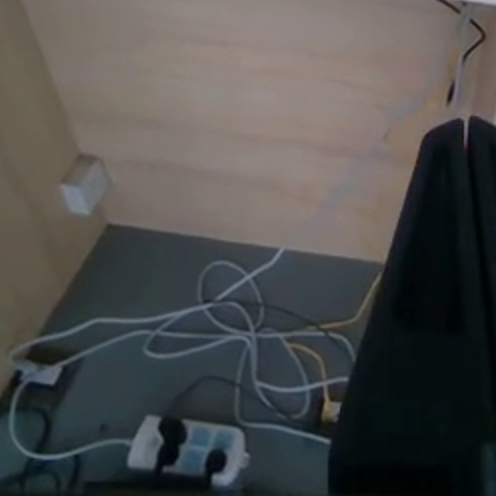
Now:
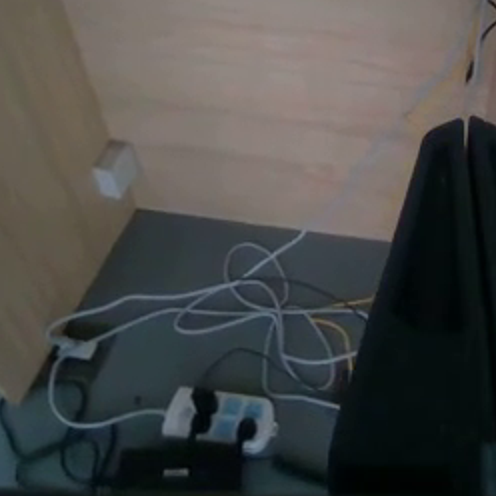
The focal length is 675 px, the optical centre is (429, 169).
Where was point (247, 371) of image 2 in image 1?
[218, 399]
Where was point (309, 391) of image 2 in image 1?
[282, 419]
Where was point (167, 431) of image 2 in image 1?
[132, 462]
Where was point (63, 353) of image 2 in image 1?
[25, 378]
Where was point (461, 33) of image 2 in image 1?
[441, 52]
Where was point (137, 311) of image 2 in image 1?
[105, 333]
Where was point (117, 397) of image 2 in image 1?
[81, 425]
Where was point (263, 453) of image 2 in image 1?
[232, 485]
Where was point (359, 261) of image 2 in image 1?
[337, 281]
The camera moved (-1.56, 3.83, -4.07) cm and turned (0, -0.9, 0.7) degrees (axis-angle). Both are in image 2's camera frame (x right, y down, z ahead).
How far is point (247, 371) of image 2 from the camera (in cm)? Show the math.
Match in image 1: (218, 399)
Lens distortion: small
With the camera's turn undone = (218, 399) rotated by (0, 0.9, -0.7) degrees = (232, 400)
Parallax in y = 400 − 371 = 29 px
Pixels from centre = 400 − 169 = 231 px
Depth = (focal length × move down − pixels from centre × move ahead) ÷ parallax = (675 × 3.83 − 231 × (-4.07)) ÷ 29 = (2585.25 − (-940.17)) ÷ 29 = 3525.42 ÷ 29 = 121.6 cm
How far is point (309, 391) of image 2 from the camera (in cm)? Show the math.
Match in image 1: (282, 419)
Lens distortion: small
With the camera's turn undone = (282, 419) rotated by (0, 0.9, -0.7) degrees = (296, 420)
Parallax in y = 420 − 391 = 29 px
Pixels from centre = 420 − 169 = 251 px
Depth = (focal length × move down − pixels from centre × move ahead) ÷ parallax = (675 × 3.83 − 251 × (-4.07)) ÷ 29 = (2585.25 − (-1021.57)) ÷ 29 = 3606.82 ÷ 29 = 124.4 cm
